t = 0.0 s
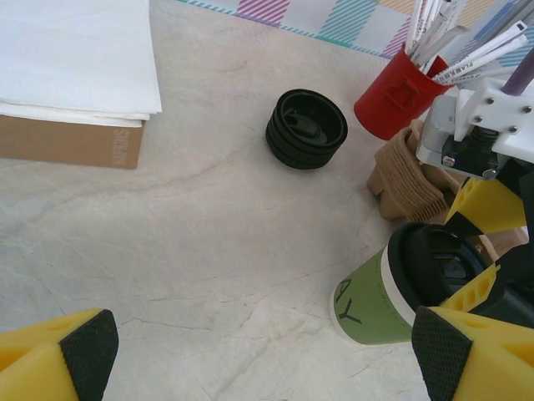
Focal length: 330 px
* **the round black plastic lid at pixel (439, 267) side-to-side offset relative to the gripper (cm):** right 12.4
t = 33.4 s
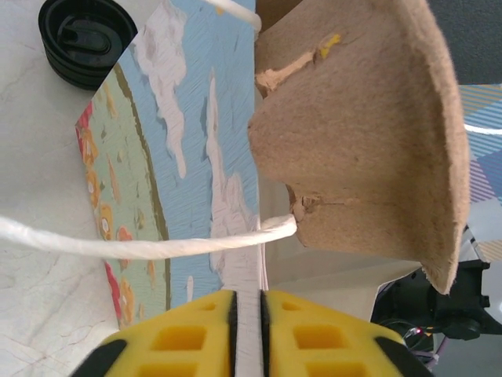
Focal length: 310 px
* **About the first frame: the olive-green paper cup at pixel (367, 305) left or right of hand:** right
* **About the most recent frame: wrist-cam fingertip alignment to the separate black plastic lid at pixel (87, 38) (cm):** left 16.7 / up 7.4
